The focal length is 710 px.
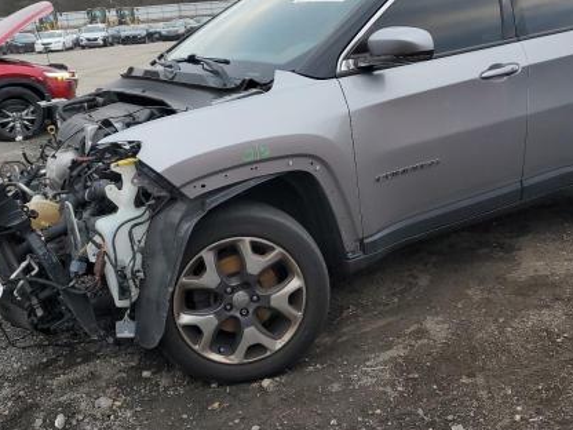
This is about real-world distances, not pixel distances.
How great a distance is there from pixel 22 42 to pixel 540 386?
46408 millimetres

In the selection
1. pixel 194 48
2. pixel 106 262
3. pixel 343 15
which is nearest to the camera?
pixel 106 262

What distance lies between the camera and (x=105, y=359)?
348 centimetres

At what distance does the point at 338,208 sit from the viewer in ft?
10.7

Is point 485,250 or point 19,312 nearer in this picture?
point 19,312

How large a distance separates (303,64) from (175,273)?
45.5 inches

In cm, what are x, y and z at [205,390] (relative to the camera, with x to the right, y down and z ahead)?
(-35, 76, 315)

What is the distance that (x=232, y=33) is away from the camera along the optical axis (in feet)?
13.4

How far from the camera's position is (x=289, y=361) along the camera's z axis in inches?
126

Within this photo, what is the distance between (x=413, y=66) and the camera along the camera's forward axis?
345 cm

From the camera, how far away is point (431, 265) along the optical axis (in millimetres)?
4302

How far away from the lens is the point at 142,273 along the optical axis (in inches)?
115

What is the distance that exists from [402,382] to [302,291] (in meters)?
0.59

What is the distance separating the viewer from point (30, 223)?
311cm

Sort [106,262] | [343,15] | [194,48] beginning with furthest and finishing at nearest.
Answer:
[194,48] → [343,15] → [106,262]

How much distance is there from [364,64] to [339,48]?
0.14 meters

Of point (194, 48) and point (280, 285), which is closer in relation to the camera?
point (280, 285)

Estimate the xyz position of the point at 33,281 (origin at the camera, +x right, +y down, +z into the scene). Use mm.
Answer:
(-1050, 276, 3026)

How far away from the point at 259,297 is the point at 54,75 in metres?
7.46

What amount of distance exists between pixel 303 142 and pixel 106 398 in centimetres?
140

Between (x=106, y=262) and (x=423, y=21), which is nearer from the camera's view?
(x=106, y=262)

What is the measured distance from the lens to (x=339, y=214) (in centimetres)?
327

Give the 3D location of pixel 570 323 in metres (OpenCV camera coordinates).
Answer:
(1.42, 0.54, 3.52)
